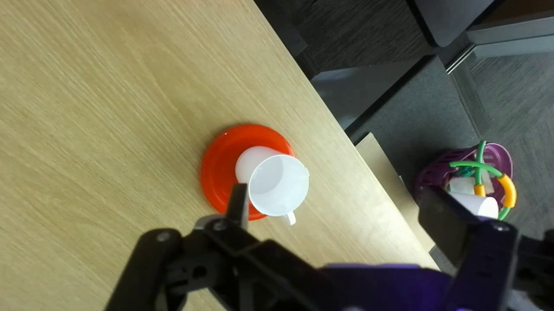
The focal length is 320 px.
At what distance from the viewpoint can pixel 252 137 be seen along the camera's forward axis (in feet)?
1.38

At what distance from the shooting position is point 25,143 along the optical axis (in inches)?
13.46

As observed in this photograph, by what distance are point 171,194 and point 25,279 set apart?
0.19m

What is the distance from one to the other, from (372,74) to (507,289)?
82.4 centimetres

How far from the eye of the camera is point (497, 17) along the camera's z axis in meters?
1.38

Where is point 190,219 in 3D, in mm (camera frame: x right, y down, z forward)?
(-115, 83, 422)

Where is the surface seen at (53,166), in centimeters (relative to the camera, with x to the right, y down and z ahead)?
(-25.0, 1.1, 35.6)

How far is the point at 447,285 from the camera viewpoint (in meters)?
0.09

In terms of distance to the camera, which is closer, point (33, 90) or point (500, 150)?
point (33, 90)

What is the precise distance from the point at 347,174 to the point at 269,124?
15.2 centimetres

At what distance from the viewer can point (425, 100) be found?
2.294ft

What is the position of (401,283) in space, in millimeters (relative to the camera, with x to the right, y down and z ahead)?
(35, 36, 90)

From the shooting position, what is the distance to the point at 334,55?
125.5 centimetres

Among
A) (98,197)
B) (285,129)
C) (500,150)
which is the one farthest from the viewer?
(500,150)

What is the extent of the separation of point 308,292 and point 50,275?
42.2 centimetres

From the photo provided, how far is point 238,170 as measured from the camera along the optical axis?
0.40 metres

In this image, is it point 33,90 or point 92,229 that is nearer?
point 33,90

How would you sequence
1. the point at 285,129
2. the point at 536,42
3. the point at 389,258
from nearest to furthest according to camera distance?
the point at 285,129
the point at 389,258
the point at 536,42

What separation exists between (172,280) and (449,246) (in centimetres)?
11.1

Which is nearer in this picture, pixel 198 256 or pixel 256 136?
pixel 198 256

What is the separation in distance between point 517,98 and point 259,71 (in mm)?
1808

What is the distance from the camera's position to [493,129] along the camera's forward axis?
1.66 meters

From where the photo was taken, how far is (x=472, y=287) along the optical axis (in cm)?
7.8
